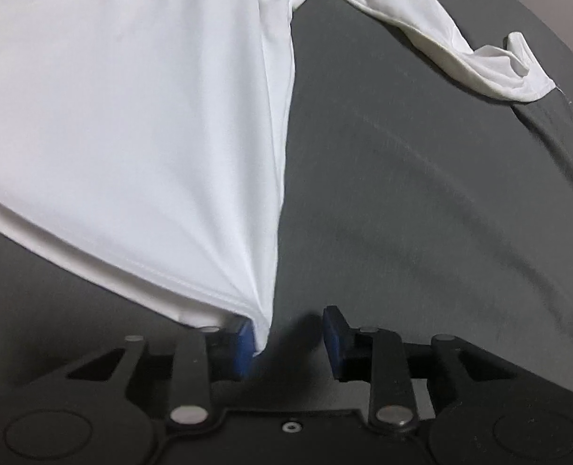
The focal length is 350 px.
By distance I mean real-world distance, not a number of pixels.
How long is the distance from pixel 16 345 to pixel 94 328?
4.3 cm

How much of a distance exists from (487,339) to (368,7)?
0.270 metres

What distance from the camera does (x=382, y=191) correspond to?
0.195m

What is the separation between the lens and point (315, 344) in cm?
15.8

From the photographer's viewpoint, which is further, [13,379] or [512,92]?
[512,92]

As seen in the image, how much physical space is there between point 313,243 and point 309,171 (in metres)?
0.040

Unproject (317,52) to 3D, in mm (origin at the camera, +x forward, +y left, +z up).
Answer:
(218, -21, 124)

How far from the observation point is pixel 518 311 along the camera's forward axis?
197 millimetres

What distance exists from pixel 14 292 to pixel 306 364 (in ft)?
0.471

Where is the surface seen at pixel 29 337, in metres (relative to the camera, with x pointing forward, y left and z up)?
(0.122, 0.116, -0.047)

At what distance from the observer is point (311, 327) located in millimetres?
160

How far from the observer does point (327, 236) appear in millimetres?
177

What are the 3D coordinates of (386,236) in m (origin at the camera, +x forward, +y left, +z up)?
(0.186, -0.055, -0.002)

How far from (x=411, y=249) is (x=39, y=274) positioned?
193 millimetres

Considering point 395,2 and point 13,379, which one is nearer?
point 13,379

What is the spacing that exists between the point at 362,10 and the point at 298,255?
8.79 inches

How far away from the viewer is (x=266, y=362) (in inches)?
5.90

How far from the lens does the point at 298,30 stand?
221mm

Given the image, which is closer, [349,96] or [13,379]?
[13,379]

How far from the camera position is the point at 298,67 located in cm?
20.9

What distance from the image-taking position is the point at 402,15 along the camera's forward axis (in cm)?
24.4
